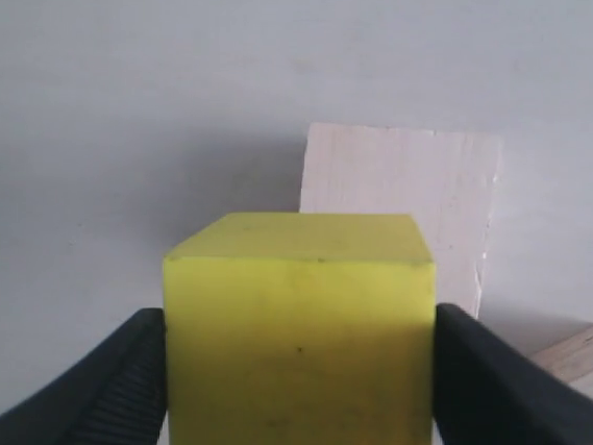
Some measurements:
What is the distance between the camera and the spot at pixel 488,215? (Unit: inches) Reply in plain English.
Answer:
The z-distance from the camera to the spot at pixel 488,215 is 8.2 in.
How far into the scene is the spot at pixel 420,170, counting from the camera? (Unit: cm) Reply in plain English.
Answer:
The estimated depth of the spot at pixel 420,170 from the camera is 21.3 cm.
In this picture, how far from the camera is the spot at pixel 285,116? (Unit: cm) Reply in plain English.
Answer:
The spot at pixel 285,116 is at a depth of 32.0 cm.
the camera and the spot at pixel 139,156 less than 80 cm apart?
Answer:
yes
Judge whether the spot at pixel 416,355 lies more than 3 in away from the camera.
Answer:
yes
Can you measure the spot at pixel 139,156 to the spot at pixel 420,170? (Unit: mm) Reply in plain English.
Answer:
A string stretched from the spot at pixel 139,156 to the spot at pixel 420,170 would measure 217 mm.
